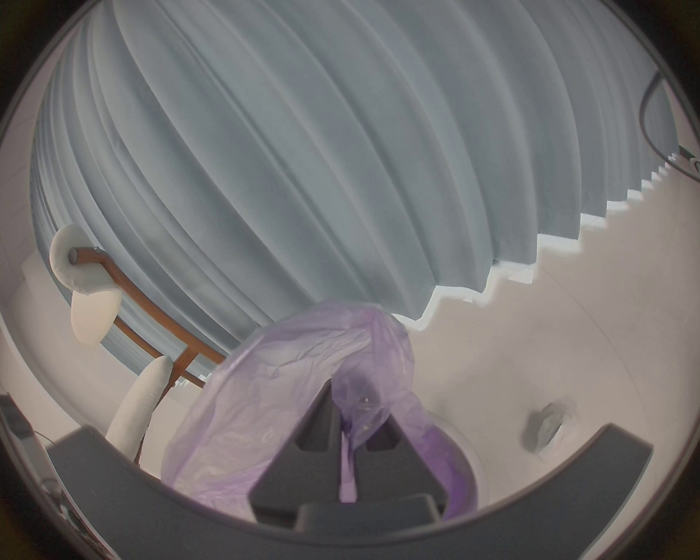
distance from camera to the point at [394, 153] = 335 millimeters
the point at [201, 231] ↔ the point at [394, 163] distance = 452 millimeters
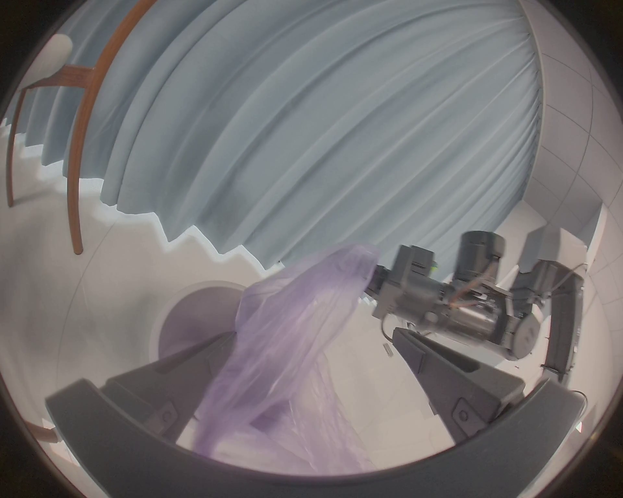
distance from camera to the point at [214, 294] = 243 millimeters
the point at [261, 101] ↔ the point at [214, 294] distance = 417 millimeters
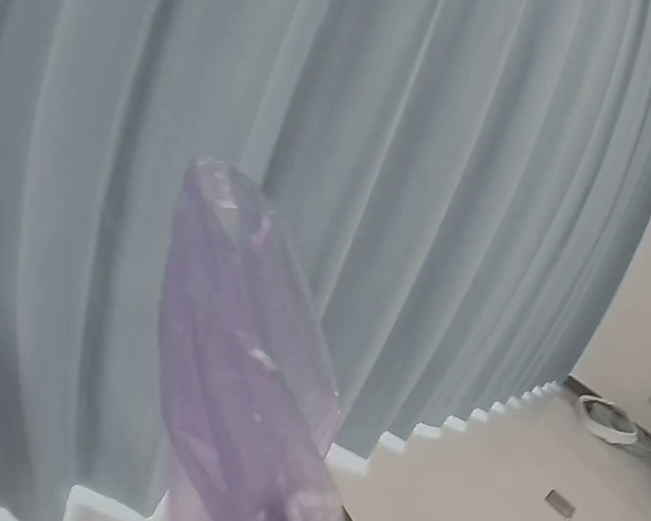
distance from camera to the point at [512, 376] = 1351 millimeters
the point at [470, 454] ↔ the point at [512, 376] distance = 404 millimeters
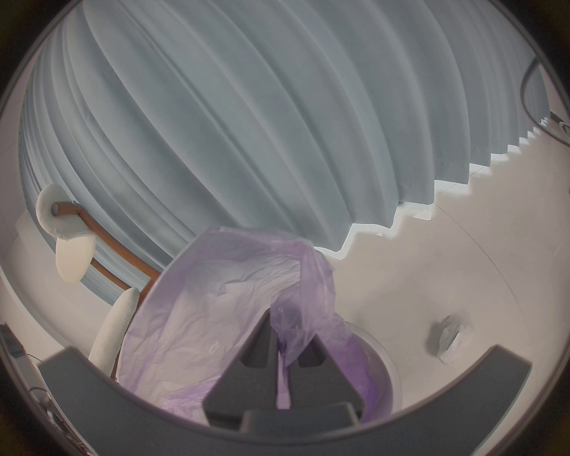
distance from camera to the point at [351, 320] = 369 millimeters
the point at [333, 177] ↔ the point at [400, 196] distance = 280 millimeters
